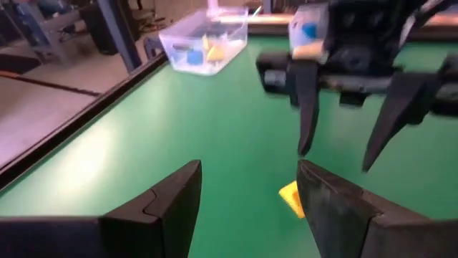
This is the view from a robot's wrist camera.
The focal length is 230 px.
the yellow wedge-shaped block seen at [288, 193] L/R of the fingertips	right
Up/down to aim the jaws at the yellow wedge-shaped block seen at [288, 193] (camera frame)	down
end effector approach offset of the yellow wedge-shaped block seen at [288, 193]	0.12 metres
